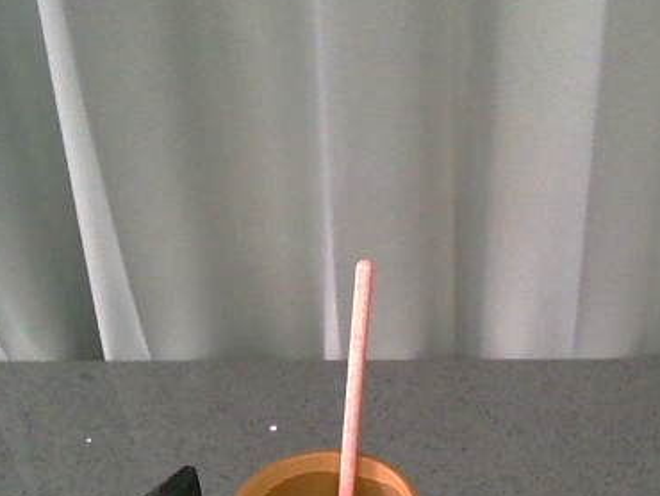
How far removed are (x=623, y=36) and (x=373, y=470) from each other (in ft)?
1.208

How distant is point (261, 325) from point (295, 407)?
11.0cm

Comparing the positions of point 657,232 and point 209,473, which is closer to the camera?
point 209,473

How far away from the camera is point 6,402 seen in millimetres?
626

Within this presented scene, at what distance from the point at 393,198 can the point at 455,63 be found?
0.374ft

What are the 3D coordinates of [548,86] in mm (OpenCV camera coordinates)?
(163, -120, 527)

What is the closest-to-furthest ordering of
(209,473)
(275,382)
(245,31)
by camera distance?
(209,473) → (245,31) → (275,382)

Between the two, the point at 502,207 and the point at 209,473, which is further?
the point at 502,207

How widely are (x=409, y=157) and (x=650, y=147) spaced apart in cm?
19.0

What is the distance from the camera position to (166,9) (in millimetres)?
543

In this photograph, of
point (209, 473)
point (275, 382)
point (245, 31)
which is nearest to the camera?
point (209, 473)

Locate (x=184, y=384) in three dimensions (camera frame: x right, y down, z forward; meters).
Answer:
(-0.126, 0.120, 0.630)

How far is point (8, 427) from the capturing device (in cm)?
59.4

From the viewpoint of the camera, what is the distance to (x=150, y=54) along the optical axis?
0.551 m

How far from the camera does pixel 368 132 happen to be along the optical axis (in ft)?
1.816

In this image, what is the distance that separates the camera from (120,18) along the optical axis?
535 millimetres

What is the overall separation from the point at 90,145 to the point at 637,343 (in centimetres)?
49.1

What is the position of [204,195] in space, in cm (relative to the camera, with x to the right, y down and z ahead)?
(-10.1, -4.1, 60.6)

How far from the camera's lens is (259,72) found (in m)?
0.573

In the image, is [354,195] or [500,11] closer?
[500,11]

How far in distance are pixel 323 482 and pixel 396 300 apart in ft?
1.002

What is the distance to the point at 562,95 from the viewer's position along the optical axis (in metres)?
0.525

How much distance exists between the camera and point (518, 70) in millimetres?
532
